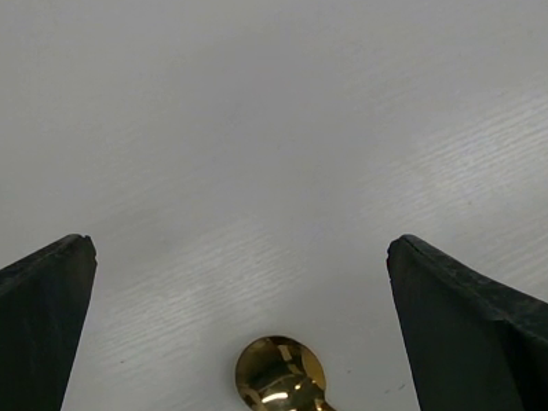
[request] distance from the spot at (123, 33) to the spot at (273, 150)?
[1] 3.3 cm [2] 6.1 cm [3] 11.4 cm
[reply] 3
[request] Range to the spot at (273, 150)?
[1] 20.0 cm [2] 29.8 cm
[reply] 2
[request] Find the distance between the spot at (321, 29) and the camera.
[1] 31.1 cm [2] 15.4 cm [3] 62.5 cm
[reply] 1
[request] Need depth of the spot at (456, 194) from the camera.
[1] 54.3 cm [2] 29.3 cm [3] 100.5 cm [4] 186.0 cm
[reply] 2
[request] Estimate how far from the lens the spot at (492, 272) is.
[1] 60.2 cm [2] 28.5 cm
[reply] 2
